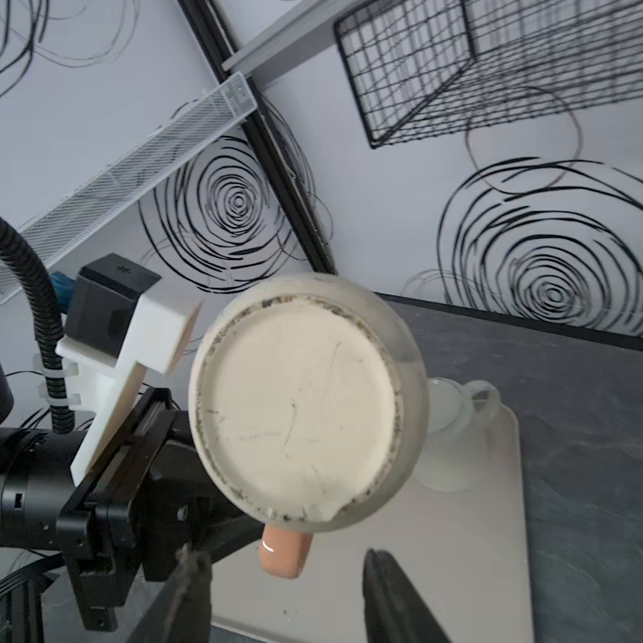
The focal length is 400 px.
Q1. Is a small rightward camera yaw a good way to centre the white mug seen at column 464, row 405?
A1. yes

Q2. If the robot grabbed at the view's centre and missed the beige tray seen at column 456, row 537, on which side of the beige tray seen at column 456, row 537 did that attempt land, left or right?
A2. left

